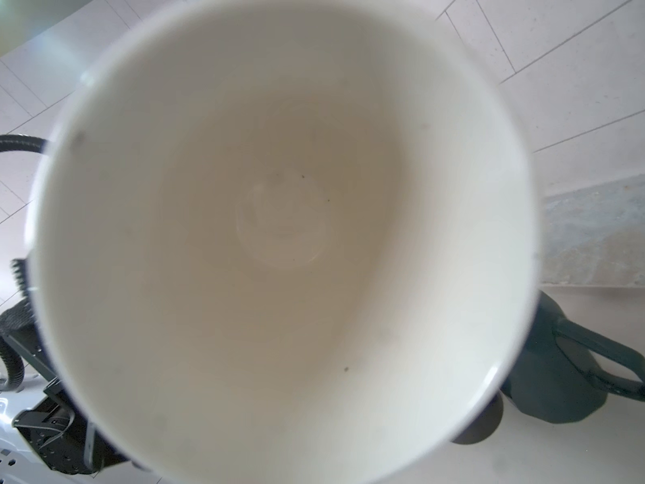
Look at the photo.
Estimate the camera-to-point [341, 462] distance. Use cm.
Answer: Estimated at 6.3 cm.
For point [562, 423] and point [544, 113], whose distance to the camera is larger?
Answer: Point [544, 113] is farther.
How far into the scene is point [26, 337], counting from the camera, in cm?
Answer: Approximately 16.8 cm.
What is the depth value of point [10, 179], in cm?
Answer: I'd say 59.2 cm.
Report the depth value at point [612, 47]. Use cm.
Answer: Close to 35.8 cm.
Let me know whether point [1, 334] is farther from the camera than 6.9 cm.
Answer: yes
